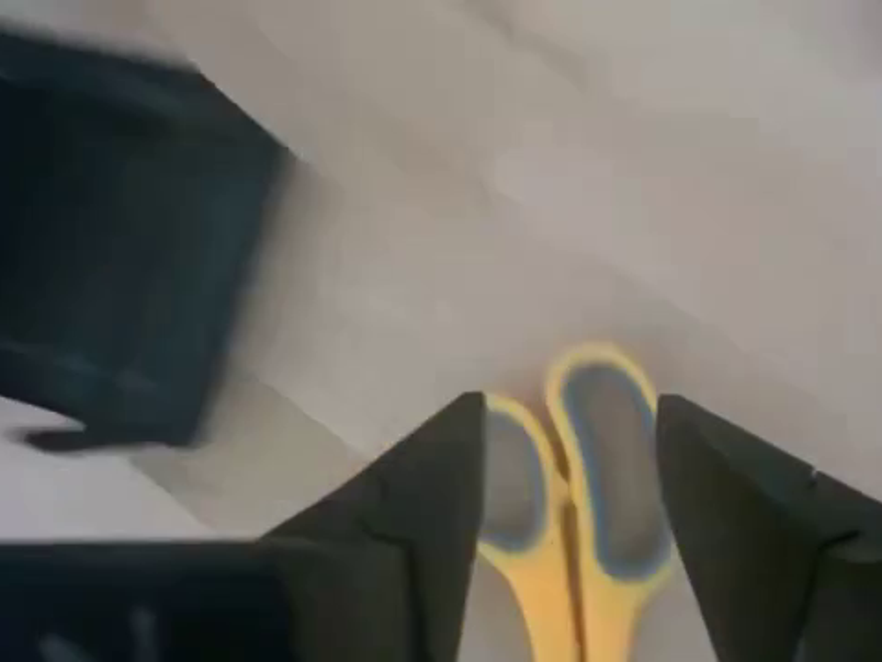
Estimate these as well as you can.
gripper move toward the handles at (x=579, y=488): Right 1 cm; down 5 cm; forward 5 cm.
